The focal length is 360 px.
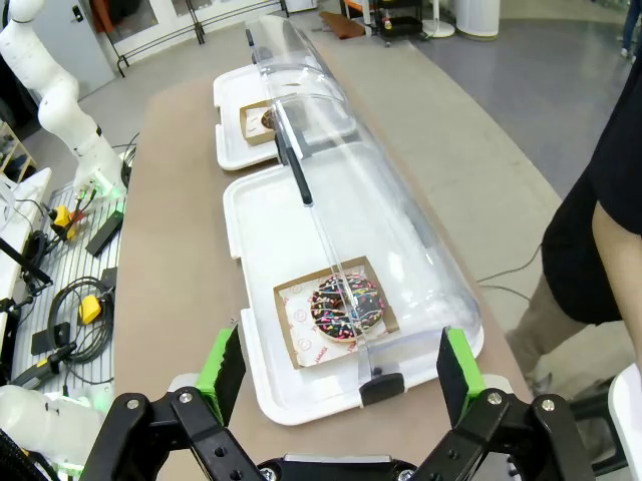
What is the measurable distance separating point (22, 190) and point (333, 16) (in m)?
3.32

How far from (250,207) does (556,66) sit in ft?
9.89

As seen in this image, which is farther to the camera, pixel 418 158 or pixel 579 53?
pixel 579 53

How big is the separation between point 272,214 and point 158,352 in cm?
30.3

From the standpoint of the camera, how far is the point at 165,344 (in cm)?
53.5

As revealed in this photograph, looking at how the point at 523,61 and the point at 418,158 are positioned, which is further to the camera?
the point at 523,61

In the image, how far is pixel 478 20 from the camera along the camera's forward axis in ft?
8.25

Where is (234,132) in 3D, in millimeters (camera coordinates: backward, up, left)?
(-797, 267, 203)

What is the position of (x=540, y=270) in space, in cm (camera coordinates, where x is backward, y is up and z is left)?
(-141.5, -9.7, -97.0)

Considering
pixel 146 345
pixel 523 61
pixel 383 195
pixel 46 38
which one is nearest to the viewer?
pixel 383 195

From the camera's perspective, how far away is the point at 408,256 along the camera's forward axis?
1.222 feet

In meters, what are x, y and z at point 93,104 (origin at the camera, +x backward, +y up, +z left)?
(-3.207, 1.568, 2.489)

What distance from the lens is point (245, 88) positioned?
3.028 feet

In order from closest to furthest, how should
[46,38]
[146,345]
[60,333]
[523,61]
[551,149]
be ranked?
1. [146,345]
2. [60,333]
3. [551,149]
4. [523,61]
5. [46,38]

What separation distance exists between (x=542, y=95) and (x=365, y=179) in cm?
245.5

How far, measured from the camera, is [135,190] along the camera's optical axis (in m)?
0.77

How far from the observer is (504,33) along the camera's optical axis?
271.3 centimetres

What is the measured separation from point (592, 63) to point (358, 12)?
2.29m

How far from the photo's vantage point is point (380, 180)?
44.4 centimetres

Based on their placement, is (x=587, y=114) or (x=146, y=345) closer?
(x=146, y=345)

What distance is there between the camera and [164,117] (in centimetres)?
93.9

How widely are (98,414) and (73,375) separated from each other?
0.14m

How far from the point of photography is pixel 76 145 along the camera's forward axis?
874 millimetres
